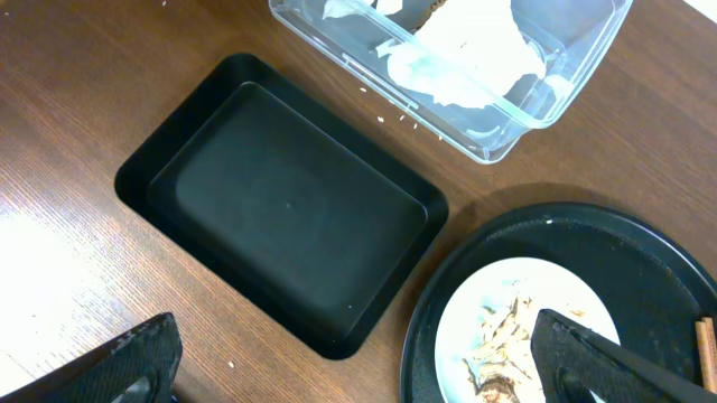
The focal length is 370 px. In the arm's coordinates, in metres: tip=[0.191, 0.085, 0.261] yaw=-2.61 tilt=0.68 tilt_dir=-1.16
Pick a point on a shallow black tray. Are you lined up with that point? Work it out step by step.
Shallow black tray: pixel (305, 216)
Spot straight below the gripper: (332, 296)
Gap right in the picture ≈ -0.030 m
Gap up in the picture ≈ 0.080 m
Picture right, in the arm's axes = (cos(yaw), sin(yaw)) = (cos(-2.61), sin(-2.61)) = (-0.862, -0.507)
Picture up, in the arm's axes = (-sin(yaw), cos(yaw)) = (0.507, -0.862)
Move = gap right × picture right + gap up × picture up = -0.030 × (-0.862, -0.507) + 0.080 × (0.507, -0.862) = (0.066, -0.054) m
Goal = tip + move = (0.191, 0.085) + (0.066, -0.054) = (0.257, 0.031) m
Distance to move = √(0.066² + (-0.054)²) = 0.085 m
Lined up (within 0.02 m)? 0.085 ≥ 0.02, so no
